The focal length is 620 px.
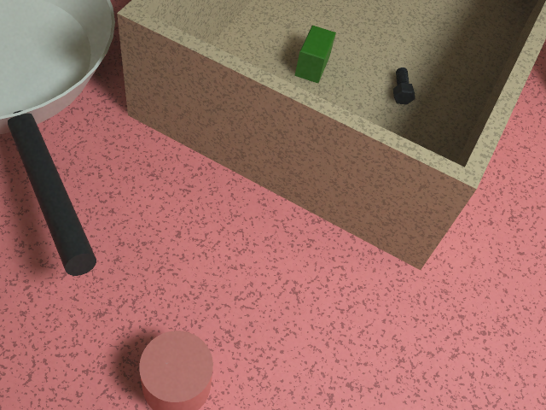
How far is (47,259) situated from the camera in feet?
1.61

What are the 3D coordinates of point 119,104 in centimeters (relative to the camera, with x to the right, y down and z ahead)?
(-14.6, -9.6, 58.9)

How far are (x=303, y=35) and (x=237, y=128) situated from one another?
0.20 metres

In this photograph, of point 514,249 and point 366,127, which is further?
point 514,249

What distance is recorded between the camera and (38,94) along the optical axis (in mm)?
579

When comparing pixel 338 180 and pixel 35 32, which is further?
pixel 35 32

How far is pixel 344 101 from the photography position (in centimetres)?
62.2

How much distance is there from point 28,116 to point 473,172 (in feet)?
1.17

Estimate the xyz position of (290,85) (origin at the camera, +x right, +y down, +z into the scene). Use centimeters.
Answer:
(1.3, -8.8, 46.3)

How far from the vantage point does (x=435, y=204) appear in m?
0.46

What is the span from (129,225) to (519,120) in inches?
15.82

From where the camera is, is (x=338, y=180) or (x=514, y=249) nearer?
(x=338, y=180)

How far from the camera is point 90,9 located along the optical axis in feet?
2.04

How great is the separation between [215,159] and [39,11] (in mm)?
260

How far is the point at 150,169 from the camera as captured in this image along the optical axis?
0.55m

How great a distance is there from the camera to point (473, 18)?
0.72 metres

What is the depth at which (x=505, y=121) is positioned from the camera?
1.537 feet
